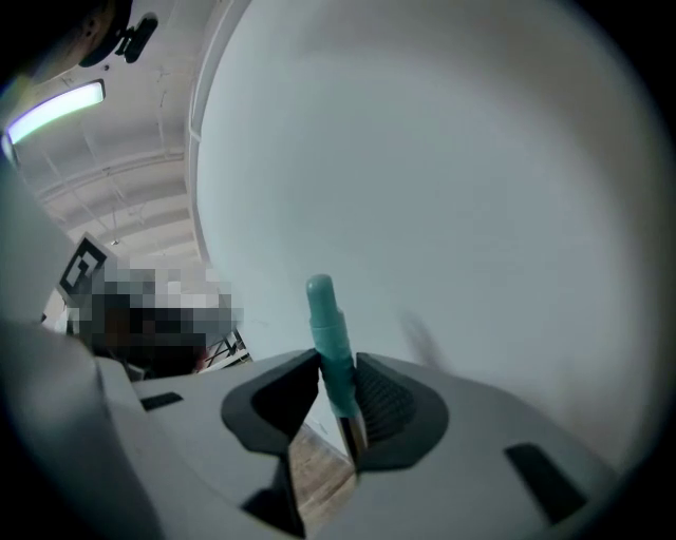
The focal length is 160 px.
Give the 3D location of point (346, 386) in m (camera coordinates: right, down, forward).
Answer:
(0.005, 0.082, 0.098)

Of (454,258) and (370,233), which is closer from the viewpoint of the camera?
(454,258)

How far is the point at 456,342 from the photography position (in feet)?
0.331

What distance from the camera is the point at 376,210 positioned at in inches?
4.68

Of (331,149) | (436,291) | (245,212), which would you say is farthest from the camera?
(245,212)

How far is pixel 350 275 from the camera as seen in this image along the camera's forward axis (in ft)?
0.518

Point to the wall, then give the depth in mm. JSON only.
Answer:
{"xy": [476, 189], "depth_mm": 70}

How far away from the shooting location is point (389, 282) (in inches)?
5.11

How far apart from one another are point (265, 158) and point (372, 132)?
18.5cm

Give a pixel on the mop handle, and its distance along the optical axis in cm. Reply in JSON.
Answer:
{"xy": [325, 317], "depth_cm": 9.4}

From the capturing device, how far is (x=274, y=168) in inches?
7.64

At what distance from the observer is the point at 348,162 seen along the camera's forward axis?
0.398 feet

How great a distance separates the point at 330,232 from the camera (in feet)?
0.523

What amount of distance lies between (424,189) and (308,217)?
0.403 feet

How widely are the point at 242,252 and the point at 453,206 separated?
0.452m

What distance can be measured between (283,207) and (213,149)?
1.865 feet

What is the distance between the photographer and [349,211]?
0.137 m

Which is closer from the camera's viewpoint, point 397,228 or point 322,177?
point 397,228

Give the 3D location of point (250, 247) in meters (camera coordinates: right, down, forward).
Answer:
(-0.200, -0.053, 0.331)
